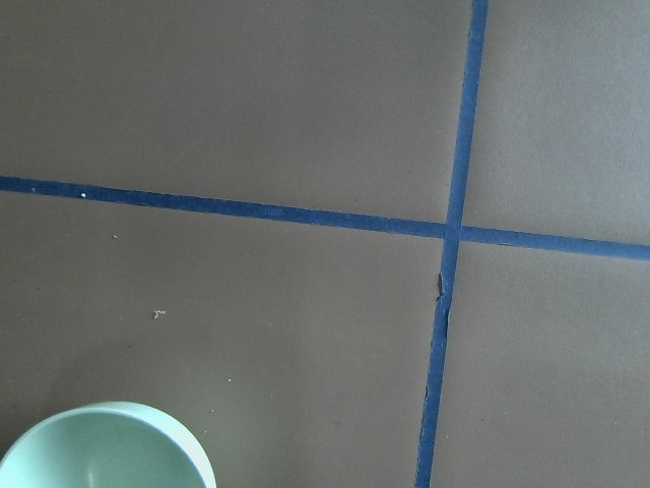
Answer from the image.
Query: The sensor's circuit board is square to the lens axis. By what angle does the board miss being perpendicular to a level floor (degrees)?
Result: 87 deg
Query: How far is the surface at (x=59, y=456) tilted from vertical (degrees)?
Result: 30 deg
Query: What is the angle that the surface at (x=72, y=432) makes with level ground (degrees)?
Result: 63 deg
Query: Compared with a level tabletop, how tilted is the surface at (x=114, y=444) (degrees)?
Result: 14 deg
